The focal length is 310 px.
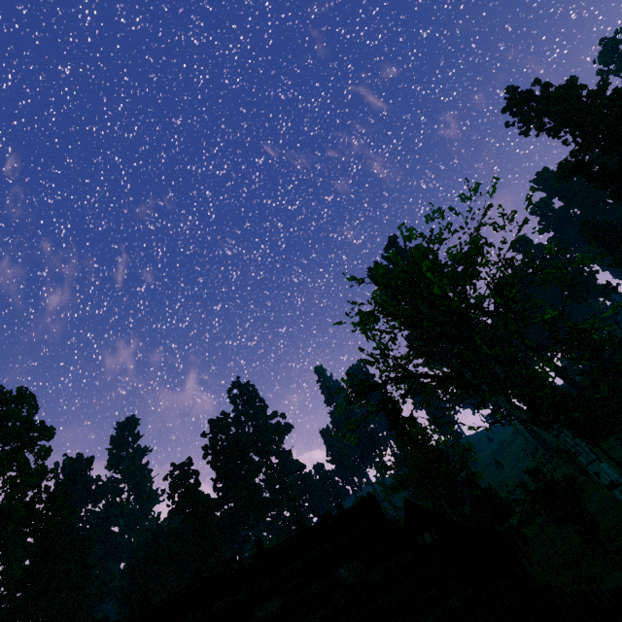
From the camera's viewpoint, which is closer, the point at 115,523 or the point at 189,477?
the point at 189,477

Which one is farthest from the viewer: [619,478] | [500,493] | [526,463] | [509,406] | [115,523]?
[115,523]

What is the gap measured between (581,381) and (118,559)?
11322 cm

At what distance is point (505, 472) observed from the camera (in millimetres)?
78188

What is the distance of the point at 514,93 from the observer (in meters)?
58.2

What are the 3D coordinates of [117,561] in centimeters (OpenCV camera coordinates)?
(-4695, 6060, 7531)

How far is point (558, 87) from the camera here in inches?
2125

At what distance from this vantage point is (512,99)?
198 feet

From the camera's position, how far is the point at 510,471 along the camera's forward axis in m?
75.9

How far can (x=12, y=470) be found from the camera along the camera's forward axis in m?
48.5

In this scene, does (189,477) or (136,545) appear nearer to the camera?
(189,477)

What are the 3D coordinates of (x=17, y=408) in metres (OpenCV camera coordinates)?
(-52.55, 17.46, 55.59)

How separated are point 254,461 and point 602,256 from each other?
75786 mm

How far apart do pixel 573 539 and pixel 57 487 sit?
234 ft

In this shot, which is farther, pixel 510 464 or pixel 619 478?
pixel 510 464

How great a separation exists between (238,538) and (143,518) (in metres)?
31.3

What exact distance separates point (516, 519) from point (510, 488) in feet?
29.8

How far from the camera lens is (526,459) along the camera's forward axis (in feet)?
243

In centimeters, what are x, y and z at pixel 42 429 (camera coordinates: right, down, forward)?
(-4655, 2046, 5388)

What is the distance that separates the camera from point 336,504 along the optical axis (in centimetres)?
1377

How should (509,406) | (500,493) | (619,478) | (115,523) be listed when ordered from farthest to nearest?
(115,523), (500,493), (509,406), (619,478)

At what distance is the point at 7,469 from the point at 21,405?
1573 centimetres

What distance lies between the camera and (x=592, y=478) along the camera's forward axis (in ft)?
149
